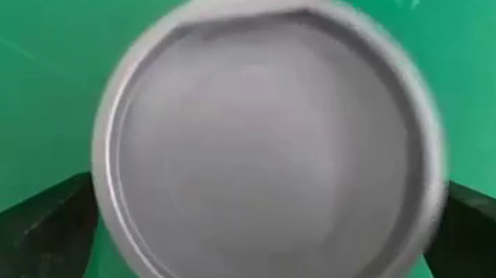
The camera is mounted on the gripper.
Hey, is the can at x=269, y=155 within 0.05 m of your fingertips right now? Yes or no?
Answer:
Yes.
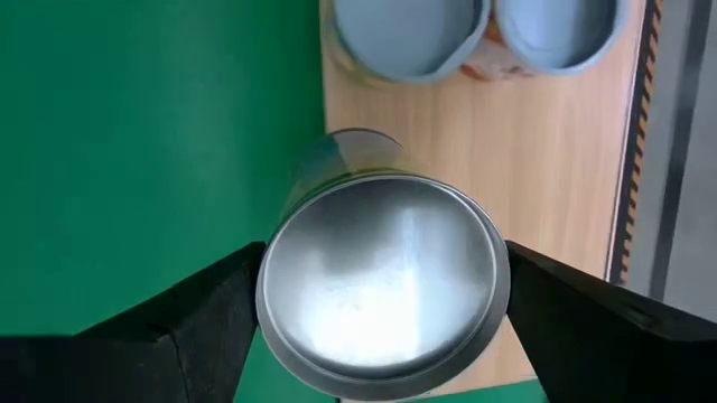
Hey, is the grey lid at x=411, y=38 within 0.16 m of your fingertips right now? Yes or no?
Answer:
Yes.
